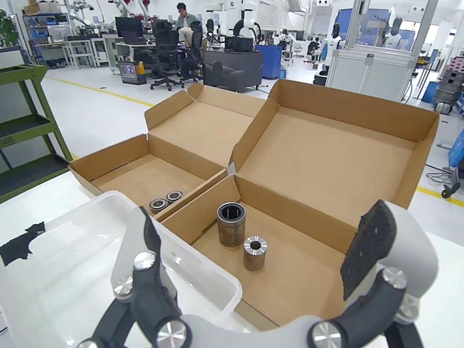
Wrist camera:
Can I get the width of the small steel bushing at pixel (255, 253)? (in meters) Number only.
0.036
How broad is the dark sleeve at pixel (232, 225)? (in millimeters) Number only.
47
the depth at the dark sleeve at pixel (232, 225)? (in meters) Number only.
0.356
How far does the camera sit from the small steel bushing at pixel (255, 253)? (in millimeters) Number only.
328
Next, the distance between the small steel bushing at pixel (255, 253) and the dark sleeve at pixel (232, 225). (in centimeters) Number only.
6.3
